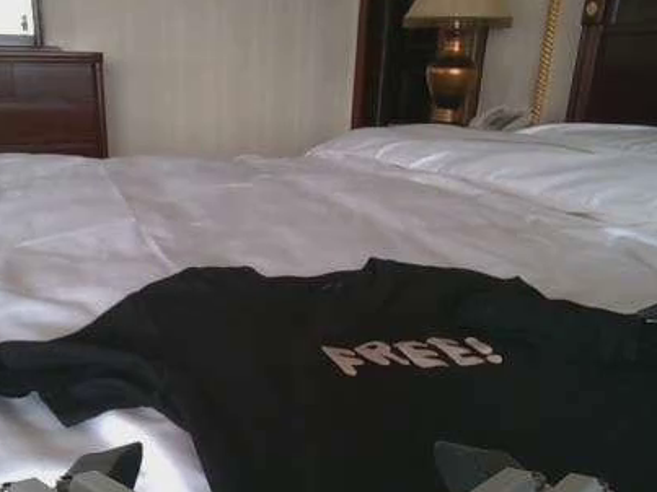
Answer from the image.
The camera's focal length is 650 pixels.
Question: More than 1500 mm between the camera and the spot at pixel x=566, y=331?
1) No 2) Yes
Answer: 1

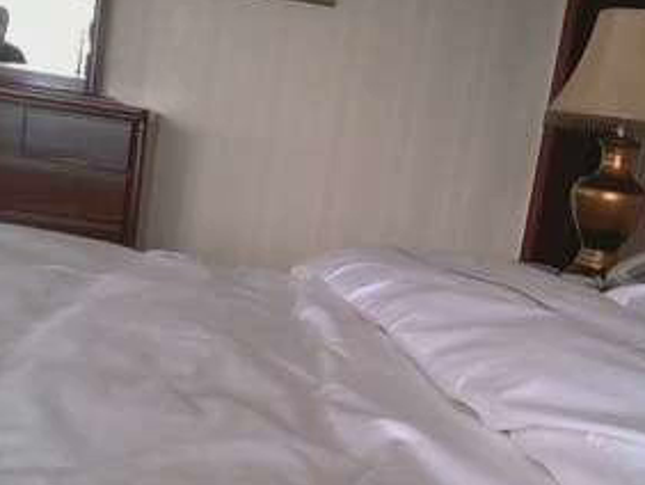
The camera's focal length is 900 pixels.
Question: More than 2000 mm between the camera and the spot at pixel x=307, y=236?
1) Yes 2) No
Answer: 1

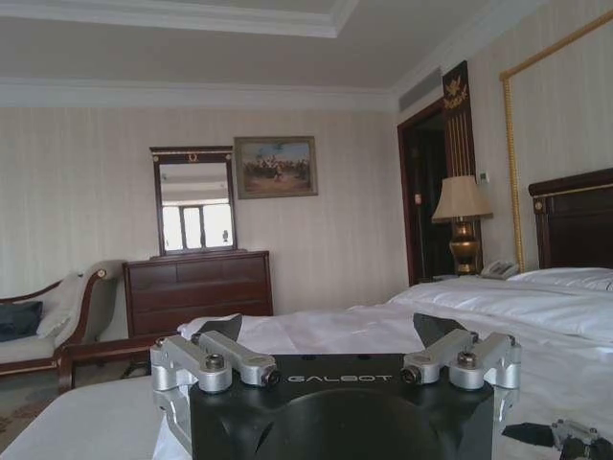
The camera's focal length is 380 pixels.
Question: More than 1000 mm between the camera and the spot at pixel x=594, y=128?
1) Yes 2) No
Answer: 1

